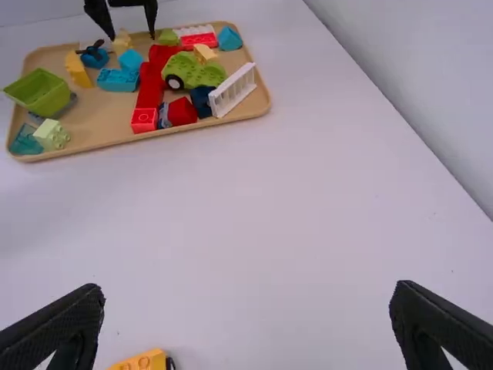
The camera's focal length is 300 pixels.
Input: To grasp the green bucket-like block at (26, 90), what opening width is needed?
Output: ~71mm
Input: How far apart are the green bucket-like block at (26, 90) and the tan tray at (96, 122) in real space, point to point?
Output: ~109mm
